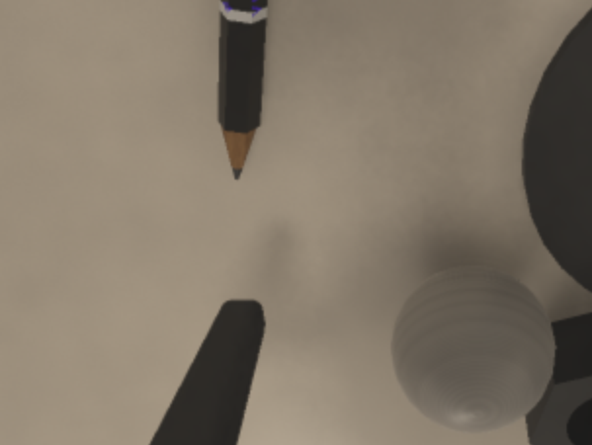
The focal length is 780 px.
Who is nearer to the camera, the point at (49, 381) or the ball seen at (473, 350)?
ball seen at (473, 350)
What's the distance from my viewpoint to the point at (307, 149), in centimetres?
17.2
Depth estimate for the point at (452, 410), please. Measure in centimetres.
16.3
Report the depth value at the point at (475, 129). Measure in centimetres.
16.3
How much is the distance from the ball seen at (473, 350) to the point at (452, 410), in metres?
0.015
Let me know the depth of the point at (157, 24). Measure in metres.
0.159
